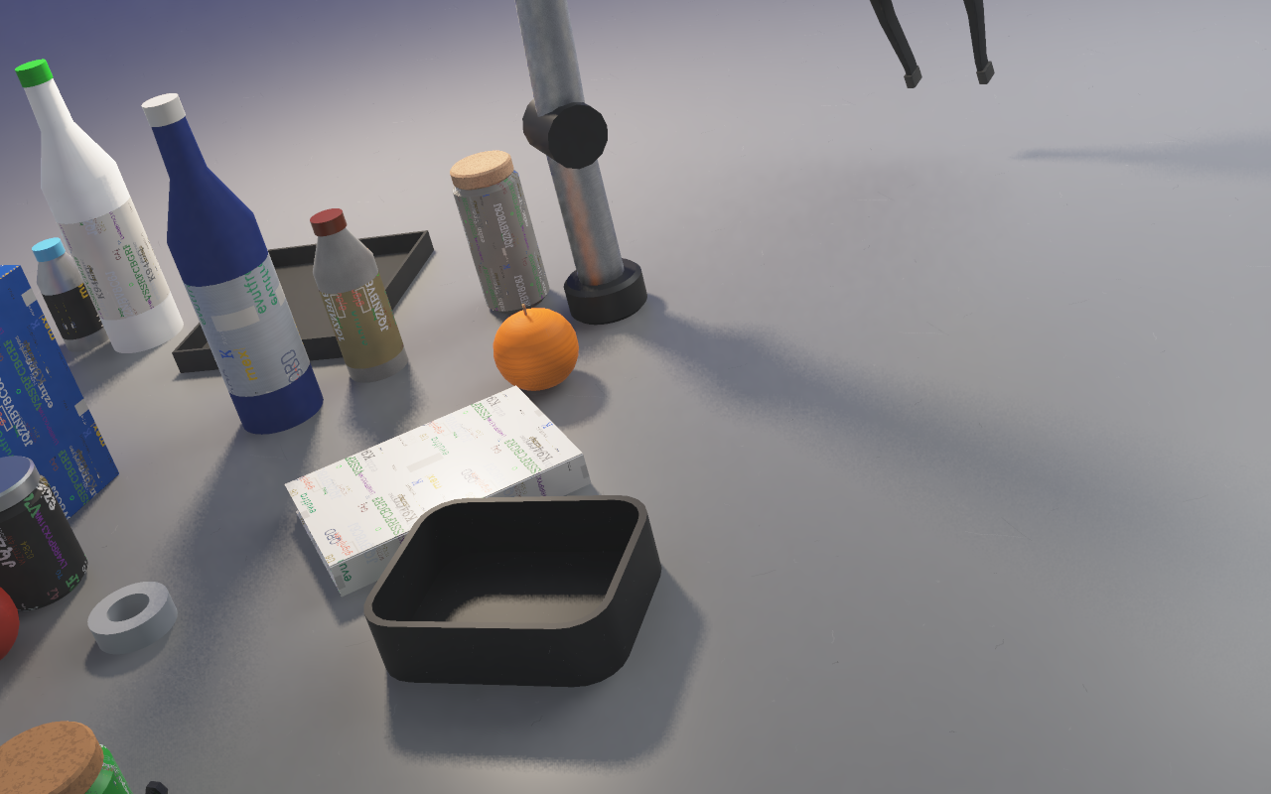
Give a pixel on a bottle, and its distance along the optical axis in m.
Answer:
(355, 301), 1.294 m

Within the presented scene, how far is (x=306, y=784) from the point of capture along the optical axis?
88.8 centimetres

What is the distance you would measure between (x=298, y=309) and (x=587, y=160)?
16.25 inches

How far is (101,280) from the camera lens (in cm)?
146.8

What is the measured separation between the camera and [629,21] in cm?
217.5

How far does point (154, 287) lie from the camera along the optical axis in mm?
1497

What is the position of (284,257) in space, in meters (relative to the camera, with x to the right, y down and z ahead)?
(-0.391, -0.155, 1.614)

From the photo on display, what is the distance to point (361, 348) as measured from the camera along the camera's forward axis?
1.32 meters

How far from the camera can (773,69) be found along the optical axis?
1.84m

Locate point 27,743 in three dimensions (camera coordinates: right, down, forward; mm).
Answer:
(-335, 191, 798)

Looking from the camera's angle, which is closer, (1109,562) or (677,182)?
(1109,562)

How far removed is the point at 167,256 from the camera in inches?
68.36

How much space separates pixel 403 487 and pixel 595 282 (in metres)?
0.31

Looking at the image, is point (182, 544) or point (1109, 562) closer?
point (1109, 562)

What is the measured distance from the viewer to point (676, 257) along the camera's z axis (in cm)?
142.4

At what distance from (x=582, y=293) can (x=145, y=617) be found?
0.48 metres

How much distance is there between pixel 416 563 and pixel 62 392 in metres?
0.41

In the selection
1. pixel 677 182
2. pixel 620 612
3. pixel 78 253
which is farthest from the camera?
pixel 677 182
